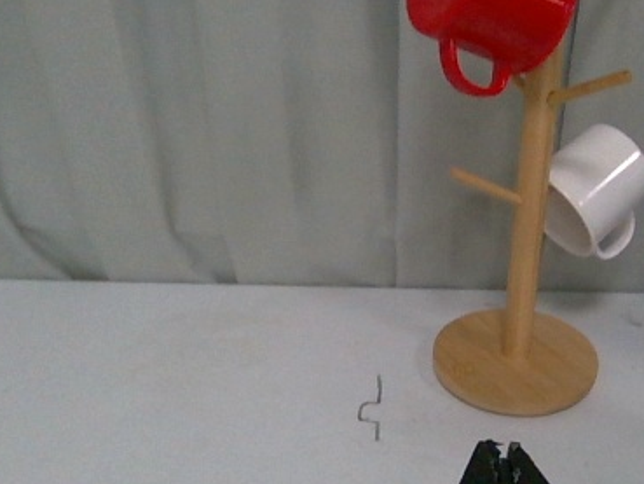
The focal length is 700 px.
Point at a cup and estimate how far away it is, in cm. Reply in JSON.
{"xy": [599, 175], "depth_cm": 46.5}
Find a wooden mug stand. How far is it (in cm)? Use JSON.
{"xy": [513, 360], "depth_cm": 52.6}
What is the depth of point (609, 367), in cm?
54.3
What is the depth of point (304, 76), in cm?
50.8
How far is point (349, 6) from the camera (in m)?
0.483
